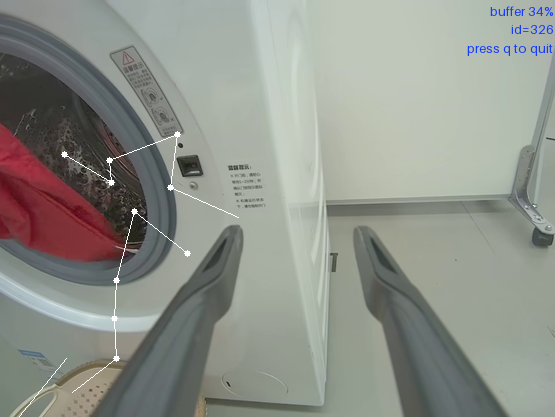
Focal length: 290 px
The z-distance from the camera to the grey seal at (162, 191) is 30.6cm.
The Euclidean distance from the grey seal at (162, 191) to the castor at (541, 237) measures 93.0cm.
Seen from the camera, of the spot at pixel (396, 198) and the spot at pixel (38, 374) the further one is the spot at pixel (396, 198).
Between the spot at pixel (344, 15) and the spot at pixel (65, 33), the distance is 66.5cm.
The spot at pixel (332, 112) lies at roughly 83.4cm from the camera.
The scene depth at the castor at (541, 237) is 71.9cm.
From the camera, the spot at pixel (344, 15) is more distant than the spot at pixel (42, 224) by 41.0cm.
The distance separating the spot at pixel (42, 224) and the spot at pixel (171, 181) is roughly 15.1cm.
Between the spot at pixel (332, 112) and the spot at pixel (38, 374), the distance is 99.1cm.
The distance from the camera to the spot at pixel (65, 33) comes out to 24.9cm.
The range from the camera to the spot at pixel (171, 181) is 30.3cm.
